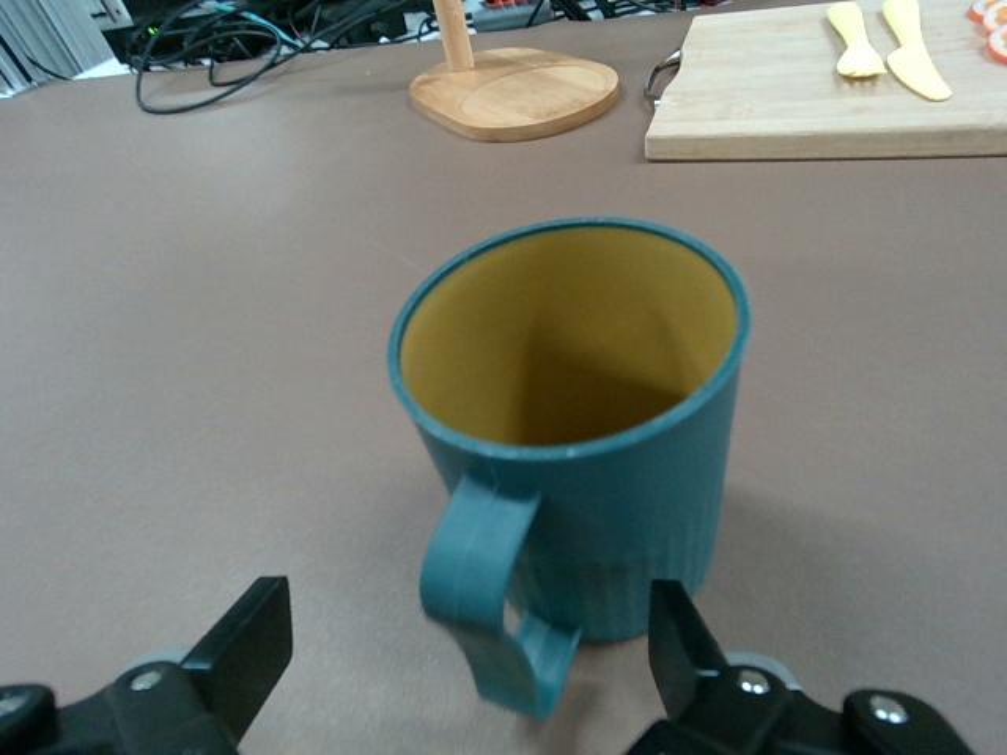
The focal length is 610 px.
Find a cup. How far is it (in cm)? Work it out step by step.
Pixel: (564, 360)
Endpoints: (552, 222), (610, 639)
Size in pixels = sqrt((610 - 552)**2 + (639 - 222)**2) = 421 px
True size ~ 11.6 cm
Distance from the camera = focal length * true size / size in pixels = 610 * 11.6 / 421 = 16.8 cm
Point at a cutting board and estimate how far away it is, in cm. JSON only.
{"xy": [757, 93], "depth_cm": 39.6}
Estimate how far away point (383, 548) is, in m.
0.22
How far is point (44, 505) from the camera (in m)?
0.27
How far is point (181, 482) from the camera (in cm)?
26.3
